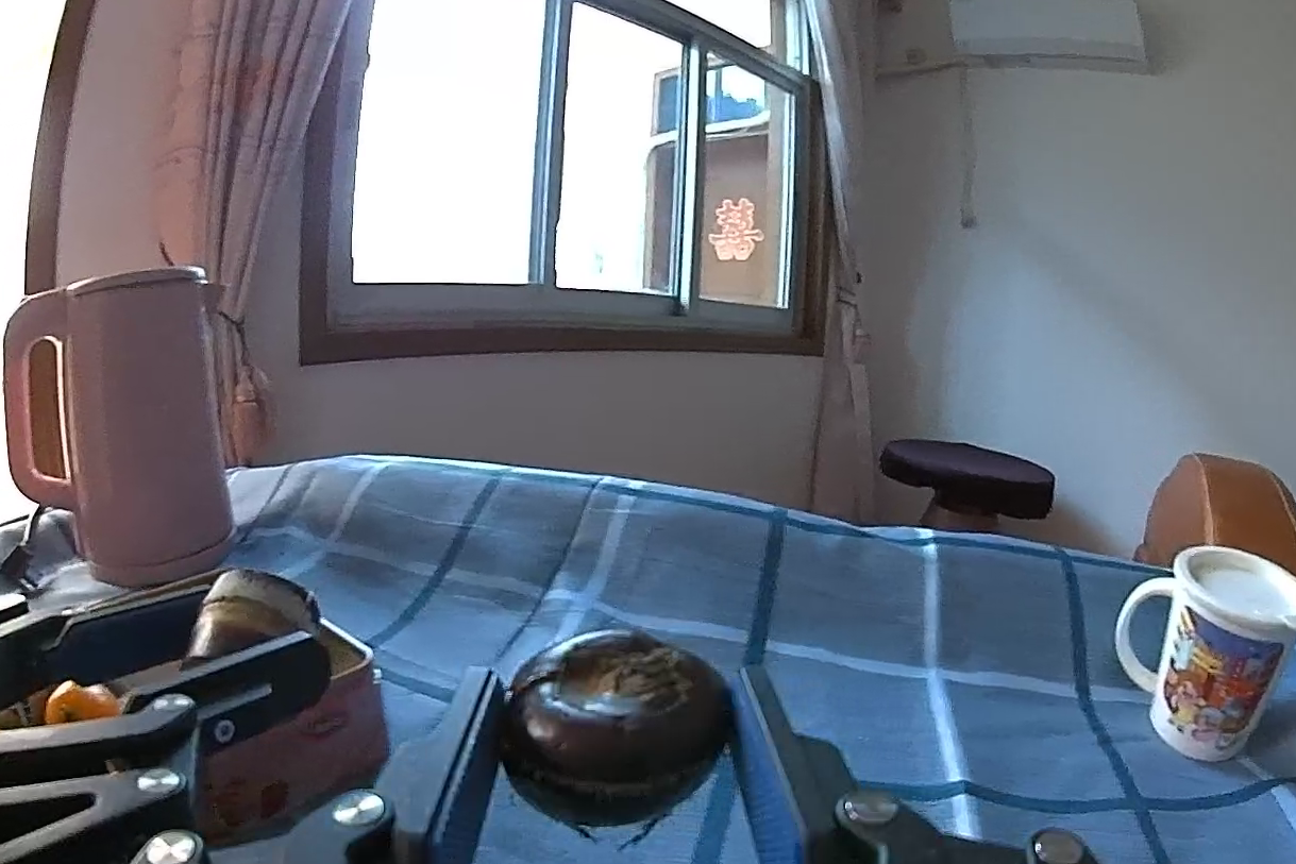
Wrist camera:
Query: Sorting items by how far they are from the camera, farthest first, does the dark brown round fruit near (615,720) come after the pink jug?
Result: Yes.
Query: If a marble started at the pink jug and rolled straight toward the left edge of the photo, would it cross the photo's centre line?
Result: No.
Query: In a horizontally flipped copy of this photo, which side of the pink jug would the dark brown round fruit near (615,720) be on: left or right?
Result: Left.
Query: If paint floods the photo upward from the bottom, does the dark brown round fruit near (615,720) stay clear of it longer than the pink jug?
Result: No.
